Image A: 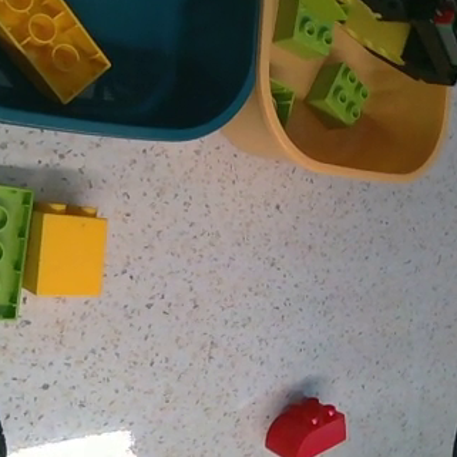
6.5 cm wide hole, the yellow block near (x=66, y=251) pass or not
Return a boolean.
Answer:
True
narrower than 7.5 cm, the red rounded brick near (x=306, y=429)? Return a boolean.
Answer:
True
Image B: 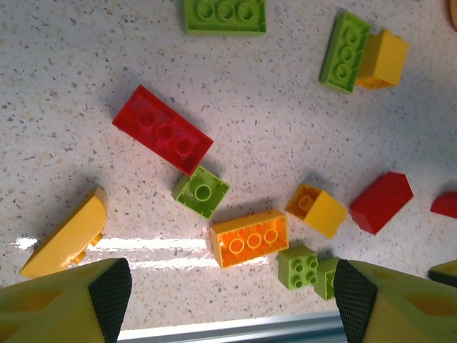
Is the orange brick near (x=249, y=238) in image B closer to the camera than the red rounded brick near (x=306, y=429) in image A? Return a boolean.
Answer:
True
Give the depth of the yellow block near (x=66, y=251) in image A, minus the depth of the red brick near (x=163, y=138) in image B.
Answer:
6.6 cm.
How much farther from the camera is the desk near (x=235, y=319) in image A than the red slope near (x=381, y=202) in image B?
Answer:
7.9 cm.
